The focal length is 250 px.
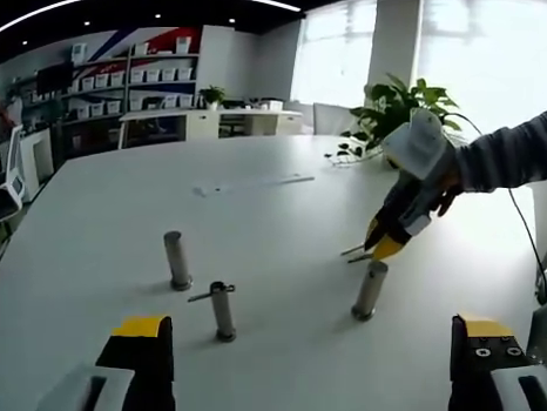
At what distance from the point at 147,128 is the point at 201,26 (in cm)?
259.4

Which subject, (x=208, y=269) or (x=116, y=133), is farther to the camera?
(x=116, y=133)

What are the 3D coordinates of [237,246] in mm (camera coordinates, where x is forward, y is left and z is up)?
(343, 51, -56)

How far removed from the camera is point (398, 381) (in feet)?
0.513

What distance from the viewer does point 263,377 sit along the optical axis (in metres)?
0.169

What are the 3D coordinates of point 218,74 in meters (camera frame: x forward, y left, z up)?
(4.811, 1.262, 2.829)

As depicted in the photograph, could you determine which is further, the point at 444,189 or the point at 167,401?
the point at 444,189

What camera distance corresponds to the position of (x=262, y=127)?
3.502 metres

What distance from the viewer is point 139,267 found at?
28.1 centimetres

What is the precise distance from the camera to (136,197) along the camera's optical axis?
46.4 centimetres

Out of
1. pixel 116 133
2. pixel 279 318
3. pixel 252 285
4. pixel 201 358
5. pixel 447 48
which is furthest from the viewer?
pixel 116 133

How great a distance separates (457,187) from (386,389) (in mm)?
244

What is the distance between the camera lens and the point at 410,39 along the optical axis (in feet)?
6.701

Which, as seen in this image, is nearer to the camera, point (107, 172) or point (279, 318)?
point (279, 318)

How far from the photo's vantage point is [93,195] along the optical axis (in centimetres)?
46.4

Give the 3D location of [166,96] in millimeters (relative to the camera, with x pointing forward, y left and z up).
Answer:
(4449, 2270, 2209)

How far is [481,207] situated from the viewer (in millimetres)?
574

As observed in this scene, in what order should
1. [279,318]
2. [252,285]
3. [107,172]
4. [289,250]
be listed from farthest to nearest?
1. [107,172]
2. [289,250]
3. [252,285]
4. [279,318]

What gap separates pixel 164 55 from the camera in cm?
404.6

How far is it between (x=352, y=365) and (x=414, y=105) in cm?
85.8

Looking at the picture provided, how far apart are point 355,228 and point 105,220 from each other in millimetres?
448

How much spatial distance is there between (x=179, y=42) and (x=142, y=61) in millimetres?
833

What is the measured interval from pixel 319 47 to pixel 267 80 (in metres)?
1.618
